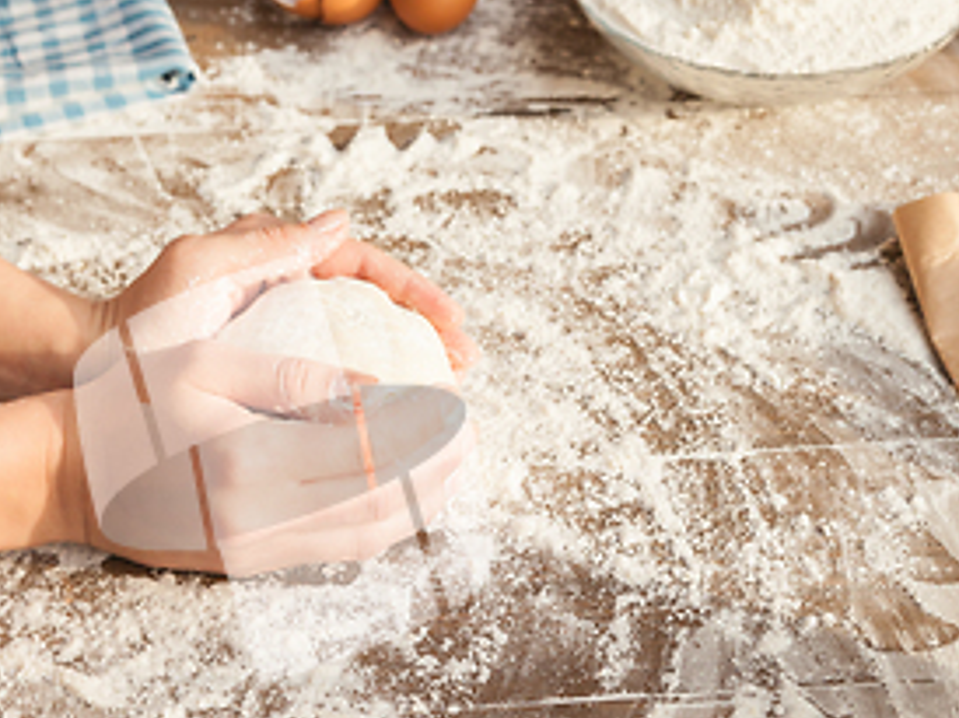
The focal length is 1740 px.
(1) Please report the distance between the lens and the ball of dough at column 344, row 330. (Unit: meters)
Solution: 0.600 meters
